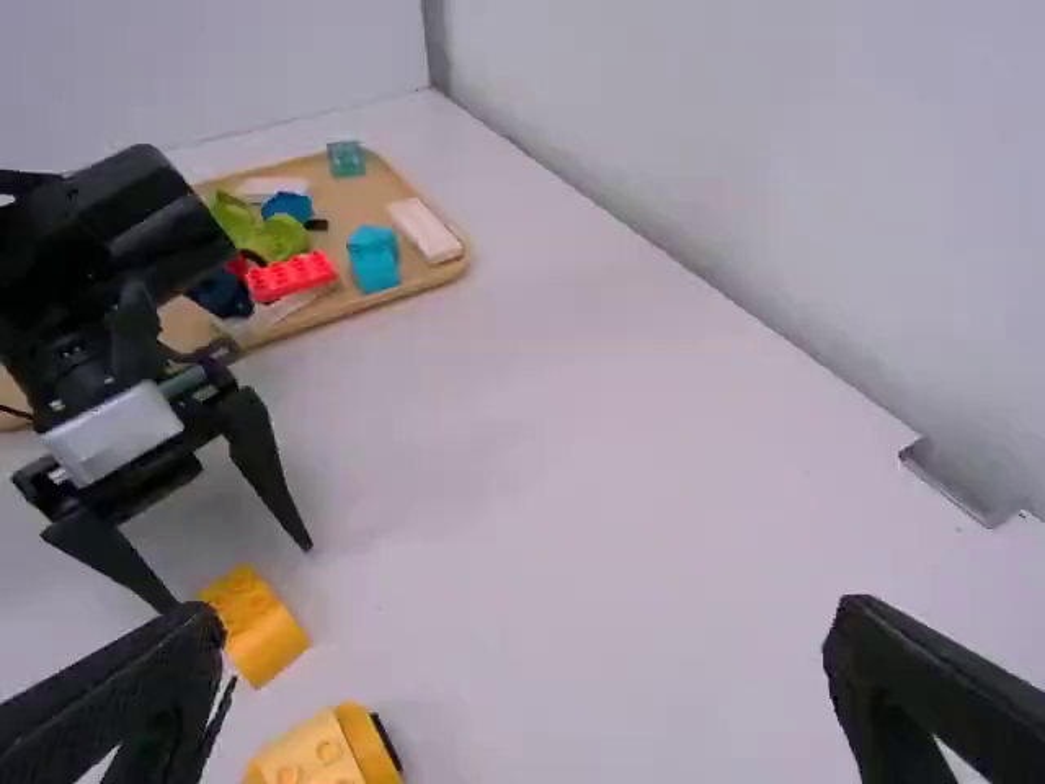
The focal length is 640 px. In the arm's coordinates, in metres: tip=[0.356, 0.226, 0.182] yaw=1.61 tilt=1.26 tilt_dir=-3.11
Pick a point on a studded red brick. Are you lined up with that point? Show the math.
Studded red brick: at (293, 280)
Spot straight below the gripper: below the image
Gap right in the image ≈ -0.177 m
Gap up in the image ≈ 0.372 m
Image right, in the arm's axes = (cos(yaw), sin(yaw)) = (cos(1.61), sin(1.61)) = (-0.039, 0.999)
Image up, in the arm's axes = (-sin(yaw), cos(yaw)) = (-0.999, -0.039)
Move = gap right · image right + gap up · image up = -0.177 · (-0.039, 0.999) + 0.372 · (-0.999, -0.039) = (-0.365, -0.191) m
Target = tip + move = (0.356, 0.226) + (-0.365, -0.191) = (-0.009, 0.035) m
Length of the move = √((-0.365)² + (-0.191)²) = 0.412 m
Lined up (within 0.02 m)? 0.412 ≥ 0.02, so no
